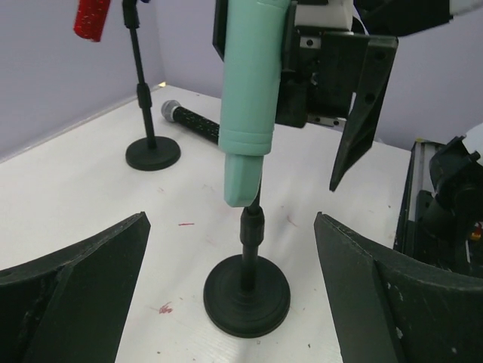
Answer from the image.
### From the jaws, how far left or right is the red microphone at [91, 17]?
216 millimetres to the left to line up with the red microphone at [91, 17].

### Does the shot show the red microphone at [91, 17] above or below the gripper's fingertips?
In the shot, the red microphone at [91, 17] is above the gripper's fingertips.

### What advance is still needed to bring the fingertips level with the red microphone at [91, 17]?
About 383 millimetres.

